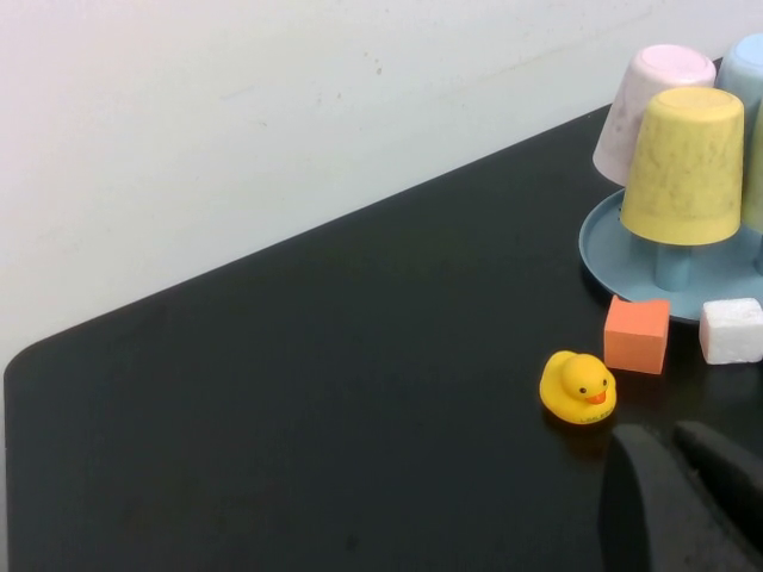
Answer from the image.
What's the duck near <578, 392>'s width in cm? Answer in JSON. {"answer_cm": 4.5}
